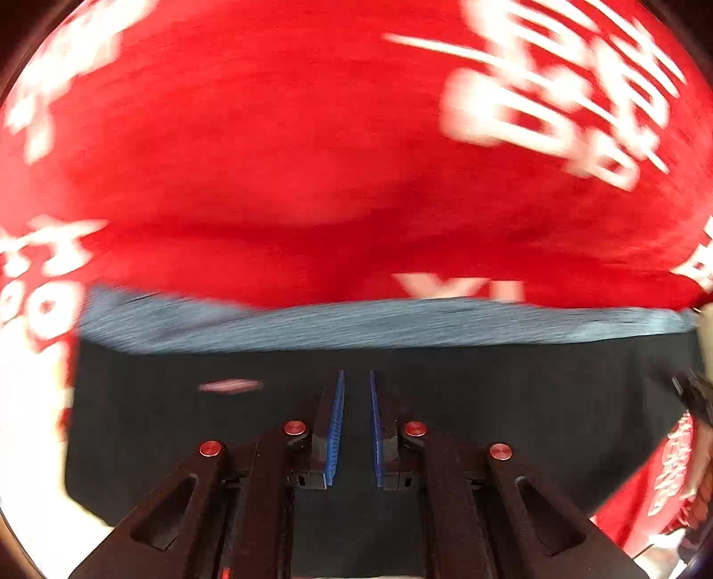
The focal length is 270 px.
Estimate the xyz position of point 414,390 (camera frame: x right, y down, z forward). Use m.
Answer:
(0.035, 0.055, 0.163)

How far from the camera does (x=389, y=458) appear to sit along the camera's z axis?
0.227 feet

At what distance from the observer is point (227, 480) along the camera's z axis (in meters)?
0.059

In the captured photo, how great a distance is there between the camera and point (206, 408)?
0.154 meters

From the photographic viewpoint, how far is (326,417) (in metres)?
0.082

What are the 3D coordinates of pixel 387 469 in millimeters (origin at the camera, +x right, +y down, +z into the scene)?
(8, 47, 67)

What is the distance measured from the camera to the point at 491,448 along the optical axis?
0.064 metres

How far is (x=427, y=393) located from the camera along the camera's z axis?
16.3cm

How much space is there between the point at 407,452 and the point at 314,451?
0.028 meters

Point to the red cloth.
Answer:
[267,156]

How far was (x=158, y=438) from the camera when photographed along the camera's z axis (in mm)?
140

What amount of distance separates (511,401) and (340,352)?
0.122m

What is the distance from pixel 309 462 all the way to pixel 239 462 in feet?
0.070

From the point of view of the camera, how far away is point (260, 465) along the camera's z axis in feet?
0.193

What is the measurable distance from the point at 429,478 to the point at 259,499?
1.63 inches

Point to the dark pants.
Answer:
(490,401)
